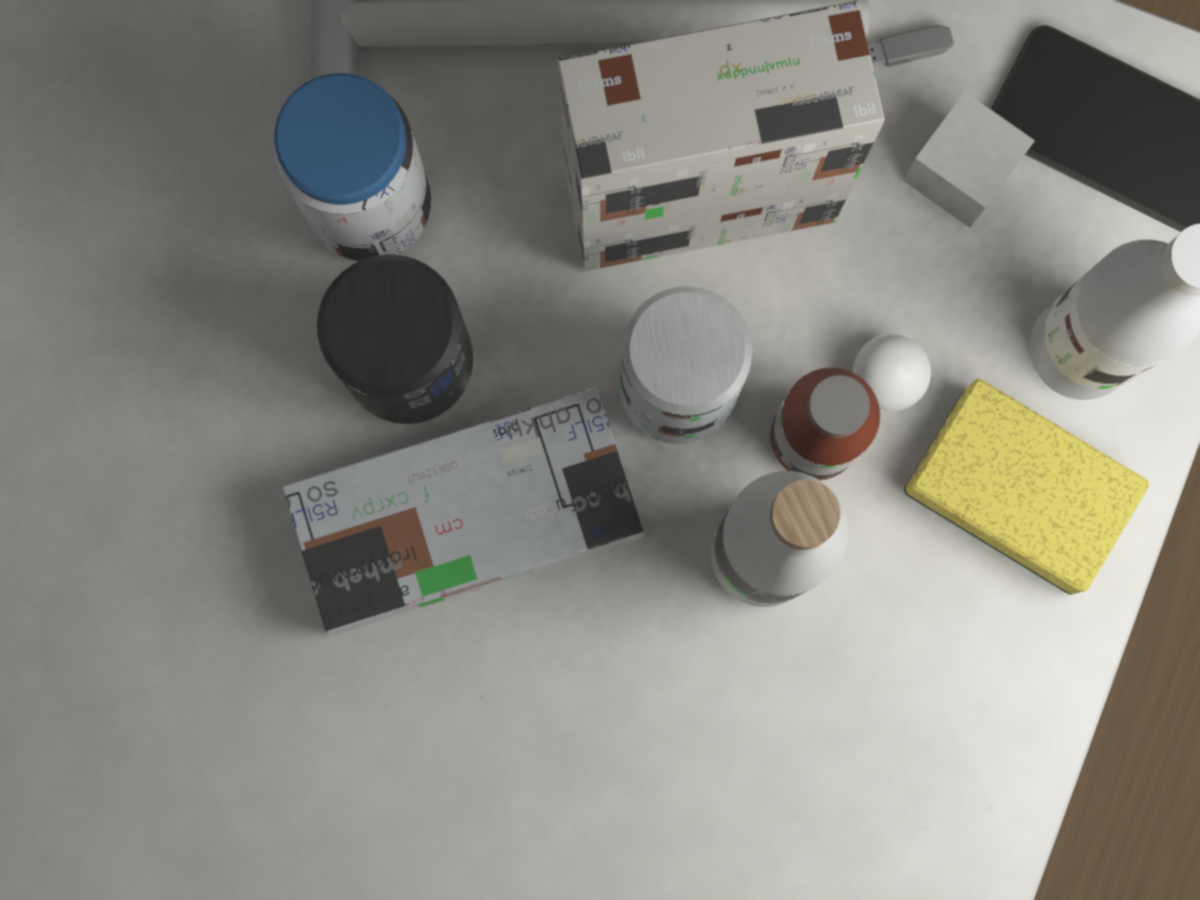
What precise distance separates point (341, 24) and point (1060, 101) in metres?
0.41

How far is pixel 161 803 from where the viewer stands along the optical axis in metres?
1.10

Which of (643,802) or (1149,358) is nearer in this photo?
(1149,358)

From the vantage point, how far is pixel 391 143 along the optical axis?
1.00 m

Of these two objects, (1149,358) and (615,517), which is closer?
(1149,358)

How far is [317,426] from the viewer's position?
1.12 metres

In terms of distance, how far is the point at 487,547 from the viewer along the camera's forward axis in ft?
3.54

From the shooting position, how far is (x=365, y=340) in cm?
101.9

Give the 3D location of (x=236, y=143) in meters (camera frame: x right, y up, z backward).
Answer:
(-0.208, 0.176, -1.146)

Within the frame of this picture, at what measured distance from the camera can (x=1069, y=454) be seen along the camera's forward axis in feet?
3.57

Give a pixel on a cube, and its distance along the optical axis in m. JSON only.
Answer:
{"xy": [967, 159], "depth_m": 1.096}

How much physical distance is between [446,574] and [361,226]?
0.628 ft

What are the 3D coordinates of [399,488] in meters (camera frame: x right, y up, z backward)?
(-0.109, -0.021, -1.084)

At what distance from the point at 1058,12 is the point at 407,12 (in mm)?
375

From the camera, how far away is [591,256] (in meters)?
1.10

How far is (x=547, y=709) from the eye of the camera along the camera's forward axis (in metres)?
1.10

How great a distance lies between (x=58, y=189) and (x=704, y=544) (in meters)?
0.42

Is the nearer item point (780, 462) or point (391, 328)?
point (391, 328)

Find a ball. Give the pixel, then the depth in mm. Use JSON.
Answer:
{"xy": [894, 371], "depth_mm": 1085}
